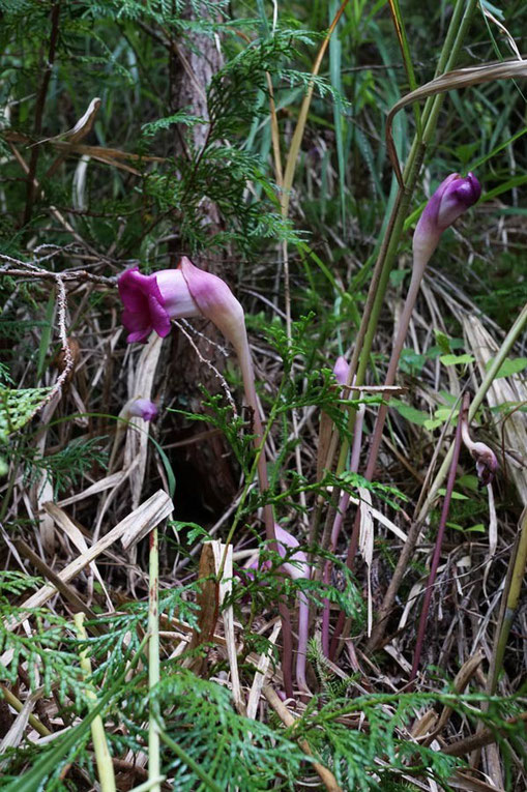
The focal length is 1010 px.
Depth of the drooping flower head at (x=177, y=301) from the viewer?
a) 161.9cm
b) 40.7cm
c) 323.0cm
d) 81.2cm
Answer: b
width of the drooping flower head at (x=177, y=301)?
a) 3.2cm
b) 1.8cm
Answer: a
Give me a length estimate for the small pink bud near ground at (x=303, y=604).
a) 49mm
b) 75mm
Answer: b
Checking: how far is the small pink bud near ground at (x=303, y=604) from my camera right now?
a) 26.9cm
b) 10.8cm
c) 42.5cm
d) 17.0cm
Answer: c
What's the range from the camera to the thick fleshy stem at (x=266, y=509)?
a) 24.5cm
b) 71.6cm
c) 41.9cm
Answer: c
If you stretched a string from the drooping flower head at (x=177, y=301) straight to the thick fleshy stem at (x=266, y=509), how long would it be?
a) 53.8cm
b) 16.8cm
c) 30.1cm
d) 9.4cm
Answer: d
